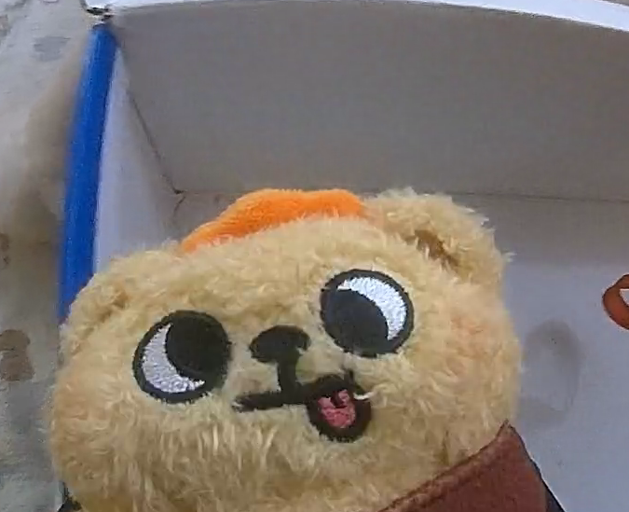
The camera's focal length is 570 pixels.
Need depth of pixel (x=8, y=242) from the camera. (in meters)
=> I'd say 0.286 m.
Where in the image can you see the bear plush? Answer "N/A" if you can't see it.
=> (x=291, y=412)
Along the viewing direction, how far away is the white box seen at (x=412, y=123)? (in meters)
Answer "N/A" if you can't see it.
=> Looks like 0.212 m.
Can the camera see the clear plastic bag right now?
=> nope
